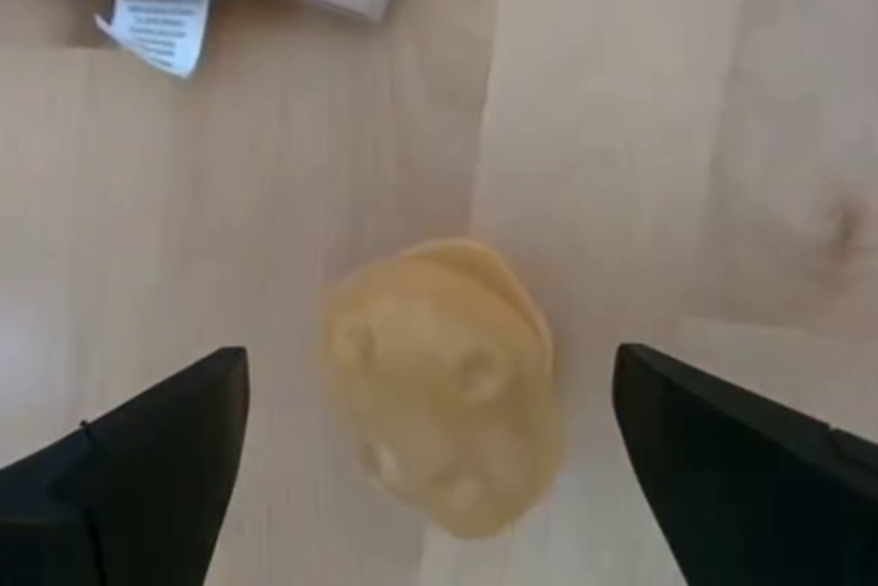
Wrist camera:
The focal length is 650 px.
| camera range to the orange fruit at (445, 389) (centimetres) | 12.1 |
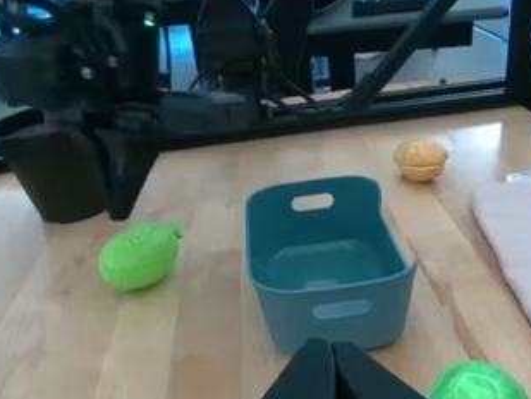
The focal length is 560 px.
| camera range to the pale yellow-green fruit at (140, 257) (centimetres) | 43.1 |
